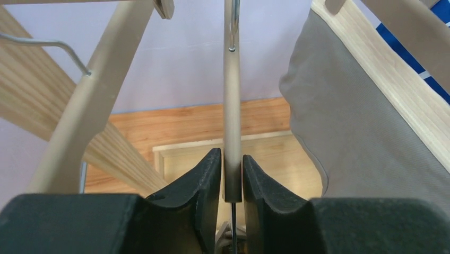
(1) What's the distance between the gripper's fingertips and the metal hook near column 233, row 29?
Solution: Roughly 7.9cm.
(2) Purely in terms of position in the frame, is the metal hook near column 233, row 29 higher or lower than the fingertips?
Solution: Higher.
